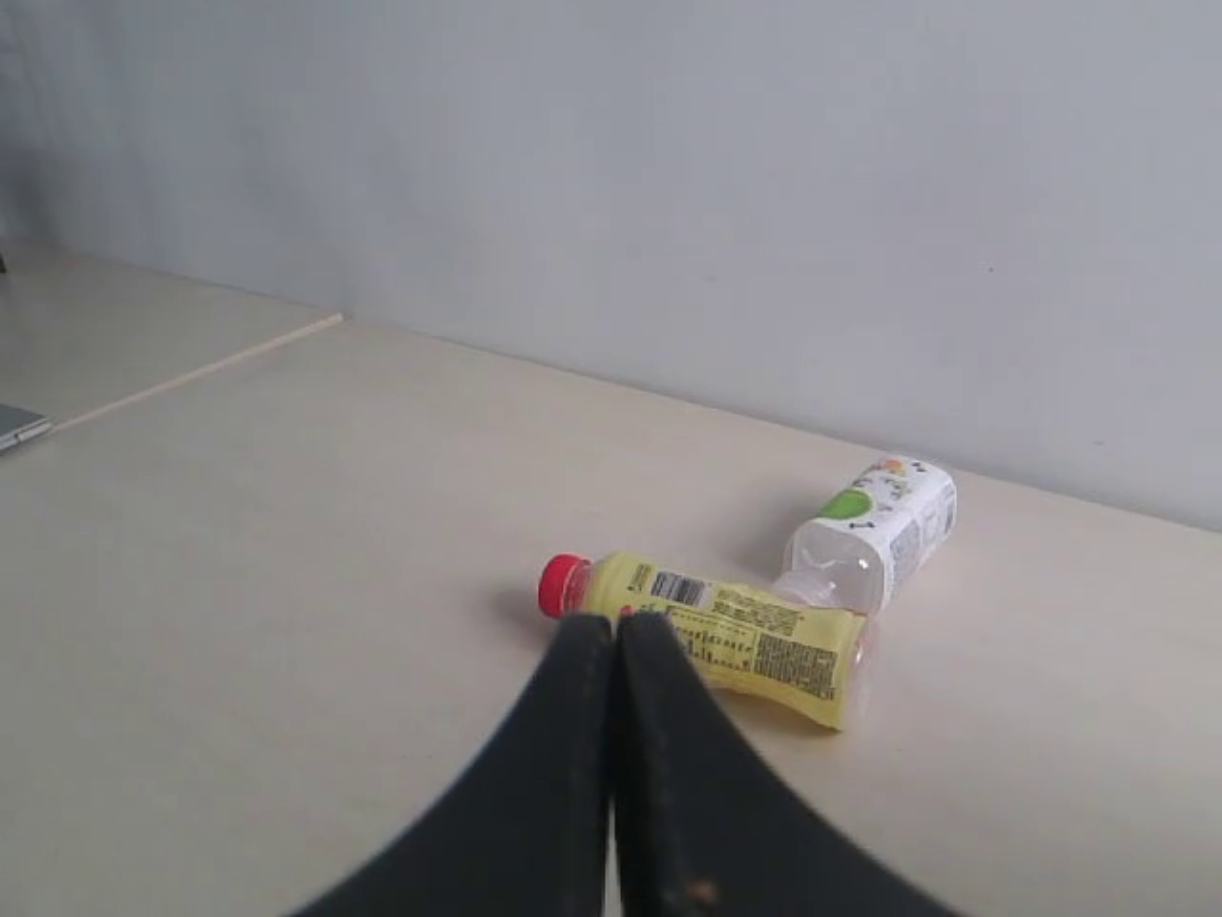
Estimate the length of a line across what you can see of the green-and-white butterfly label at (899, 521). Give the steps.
Actual span ≈ 6.6 cm
Opposite edges: (860, 477), (928, 555)
Apparent span = √((928 - 860)² + (555 - 477)²) = 103 px
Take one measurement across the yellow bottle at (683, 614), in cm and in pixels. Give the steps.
Actual span ≈ 19.7 cm
Opposite edges: (547, 566), (862, 677)
Apparent span = √((862 - 547)² + (677 - 566)²) = 334 px
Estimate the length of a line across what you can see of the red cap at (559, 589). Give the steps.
Actual span ≈ 4.0 cm
Opposite edges: (553, 618), (568, 554)
Apparent span = √((568 - 553)² + (618 - 554)²) = 66 px
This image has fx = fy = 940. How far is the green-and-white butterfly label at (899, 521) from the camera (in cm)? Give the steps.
Distance from the camera = focal length · actual span / apparent span = 940 · 6.6 / 103 = 60.2 cm
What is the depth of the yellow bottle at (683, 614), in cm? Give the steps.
Distance from the camera = focal length · actual span / apparent span = 940 · 19.7 / 334 = 55.4 cm
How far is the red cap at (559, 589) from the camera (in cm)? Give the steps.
Distance from the camera = focal length · actual span / apparent span = 940 · 4.0 / 66 = 57.0 cm
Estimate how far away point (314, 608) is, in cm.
64.0
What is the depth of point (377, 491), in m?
0.775
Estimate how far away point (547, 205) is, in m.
0.903
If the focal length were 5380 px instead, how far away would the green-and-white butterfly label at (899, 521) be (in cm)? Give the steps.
Distance from the camera = focal length · actual span / apparent span = 5380 · 6.6 / 103 = 344.7 cm
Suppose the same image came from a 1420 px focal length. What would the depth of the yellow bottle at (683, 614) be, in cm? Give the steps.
Distance from the camera = focal length · actual span / apparent span = 1420 · 19.7 / 334 = 83.8 cm
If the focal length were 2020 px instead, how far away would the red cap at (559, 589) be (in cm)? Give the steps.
Distance from the camera = focal length · actual span / apparent span = 2020 · 4.0 / 66 = 122.4 cm
